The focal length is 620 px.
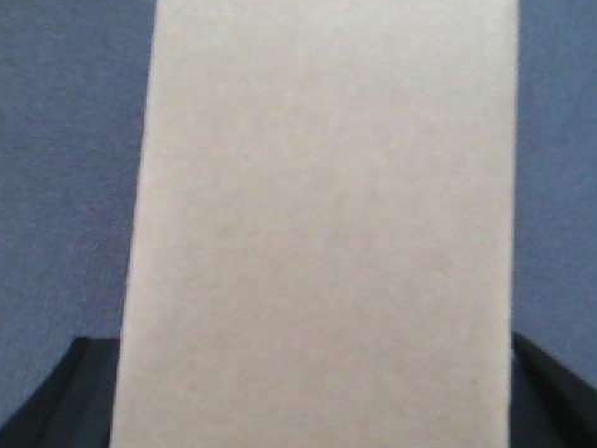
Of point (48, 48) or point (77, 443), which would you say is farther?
point (48, 48)

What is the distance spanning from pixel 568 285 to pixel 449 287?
0.677 feet

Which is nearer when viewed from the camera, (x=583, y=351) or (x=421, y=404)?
(x=421, y=404)

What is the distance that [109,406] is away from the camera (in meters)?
0.086

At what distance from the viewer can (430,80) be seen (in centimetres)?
7.9

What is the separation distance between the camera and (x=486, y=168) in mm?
79

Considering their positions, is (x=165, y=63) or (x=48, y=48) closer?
(x=165, y=63)

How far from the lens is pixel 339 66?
7.9cm

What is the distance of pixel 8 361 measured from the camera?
246mm

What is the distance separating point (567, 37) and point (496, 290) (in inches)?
9.36

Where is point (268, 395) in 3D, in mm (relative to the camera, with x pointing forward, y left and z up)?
(76, 4, -21)

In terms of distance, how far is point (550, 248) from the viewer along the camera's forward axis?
0.263 meters

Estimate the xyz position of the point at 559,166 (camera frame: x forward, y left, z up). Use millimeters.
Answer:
(268, -111, 25)

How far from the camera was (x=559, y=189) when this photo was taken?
0.267m

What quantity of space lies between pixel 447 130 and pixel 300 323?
30mm

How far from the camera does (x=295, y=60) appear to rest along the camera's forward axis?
80 mm

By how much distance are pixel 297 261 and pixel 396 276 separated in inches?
0.48

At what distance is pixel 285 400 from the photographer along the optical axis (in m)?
0.076

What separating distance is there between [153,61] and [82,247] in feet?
0.628

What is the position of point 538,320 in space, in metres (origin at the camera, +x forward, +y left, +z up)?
(0.260, -0.098, -0.039)
